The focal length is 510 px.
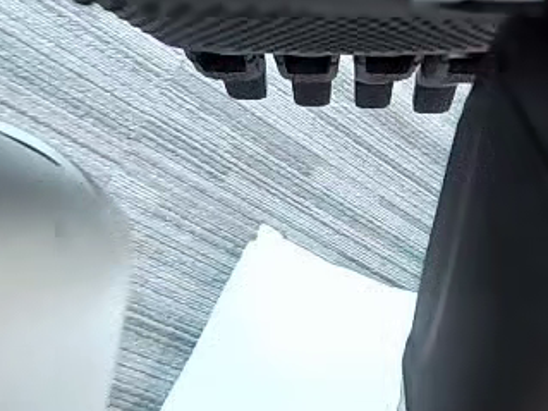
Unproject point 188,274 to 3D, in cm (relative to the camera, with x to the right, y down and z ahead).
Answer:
(-9.6, 7.8, 61.1)

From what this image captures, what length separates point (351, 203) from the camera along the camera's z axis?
2.234ft

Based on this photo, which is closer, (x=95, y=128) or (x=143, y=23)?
(x=143, y=23)

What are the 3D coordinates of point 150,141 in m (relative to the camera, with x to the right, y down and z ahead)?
(-0.136, -0.072, 0.597)

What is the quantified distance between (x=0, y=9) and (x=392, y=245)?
20.66 inches

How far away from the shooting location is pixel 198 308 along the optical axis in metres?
0.616

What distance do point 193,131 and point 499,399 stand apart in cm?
58.5

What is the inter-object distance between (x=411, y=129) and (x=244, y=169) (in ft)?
0.826

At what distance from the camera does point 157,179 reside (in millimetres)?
601

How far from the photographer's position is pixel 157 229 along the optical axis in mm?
601

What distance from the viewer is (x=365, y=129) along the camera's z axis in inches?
27.02

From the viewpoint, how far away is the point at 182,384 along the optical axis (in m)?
0.562

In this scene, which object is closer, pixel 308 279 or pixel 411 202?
pixel 308 279

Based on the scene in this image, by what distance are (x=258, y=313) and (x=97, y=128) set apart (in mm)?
264

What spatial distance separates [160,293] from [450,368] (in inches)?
22.50

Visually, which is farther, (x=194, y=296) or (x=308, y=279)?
(x=194, y=296)

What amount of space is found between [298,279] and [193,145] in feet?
0.693

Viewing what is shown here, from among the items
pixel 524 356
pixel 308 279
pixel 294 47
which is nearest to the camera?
pixel 524 356

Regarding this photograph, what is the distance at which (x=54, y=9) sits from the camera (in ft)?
1.853

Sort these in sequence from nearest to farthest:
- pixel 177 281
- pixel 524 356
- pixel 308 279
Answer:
pixel 524 356 → pixel 308 279 → pixel 177 281

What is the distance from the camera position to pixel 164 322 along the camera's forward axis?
60.3cm

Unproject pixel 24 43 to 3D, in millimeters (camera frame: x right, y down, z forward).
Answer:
(-249, -165, 557)

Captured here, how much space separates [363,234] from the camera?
68.7 centimetres
